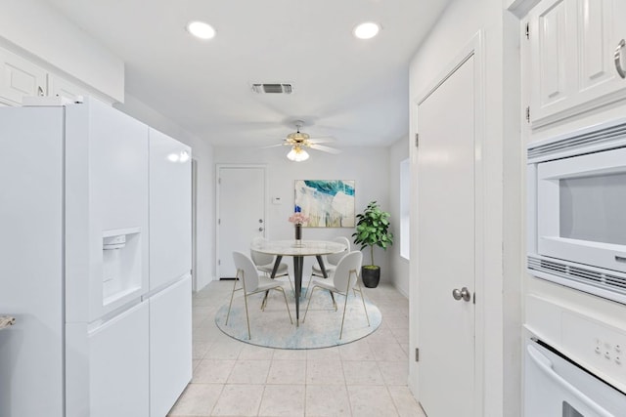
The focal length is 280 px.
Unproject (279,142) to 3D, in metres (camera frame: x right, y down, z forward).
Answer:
(-0.55, -1.09, 4.62)

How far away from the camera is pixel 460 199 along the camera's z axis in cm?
138

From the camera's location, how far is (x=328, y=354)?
97.3 inches

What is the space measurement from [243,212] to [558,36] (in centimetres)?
465

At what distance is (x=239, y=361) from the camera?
93.3 inches

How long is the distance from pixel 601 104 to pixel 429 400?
67.5 inches

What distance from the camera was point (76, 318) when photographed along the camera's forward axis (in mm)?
1084

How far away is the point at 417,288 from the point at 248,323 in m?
1.88

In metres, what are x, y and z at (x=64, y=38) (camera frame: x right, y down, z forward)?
(-1.40, -0.96, 1.60)

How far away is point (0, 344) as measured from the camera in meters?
1.10

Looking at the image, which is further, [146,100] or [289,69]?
[146,100]

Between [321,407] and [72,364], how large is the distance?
141 centimetres

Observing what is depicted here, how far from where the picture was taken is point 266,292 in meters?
3.63

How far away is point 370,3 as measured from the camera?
1.48 metres

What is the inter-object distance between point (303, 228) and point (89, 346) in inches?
158

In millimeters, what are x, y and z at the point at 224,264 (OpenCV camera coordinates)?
(-1569, 988, 5012)

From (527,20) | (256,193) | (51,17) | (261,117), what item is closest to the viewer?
(527,20)

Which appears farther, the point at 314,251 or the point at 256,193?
the point at 256,193

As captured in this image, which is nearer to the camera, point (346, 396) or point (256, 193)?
point (346, 396)

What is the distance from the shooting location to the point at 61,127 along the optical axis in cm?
108

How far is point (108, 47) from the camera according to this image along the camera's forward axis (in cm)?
190

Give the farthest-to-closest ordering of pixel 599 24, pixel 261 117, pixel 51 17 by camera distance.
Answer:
pixel 261 117
pixel 51 17
pixel 599 24

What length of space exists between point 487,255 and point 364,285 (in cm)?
365
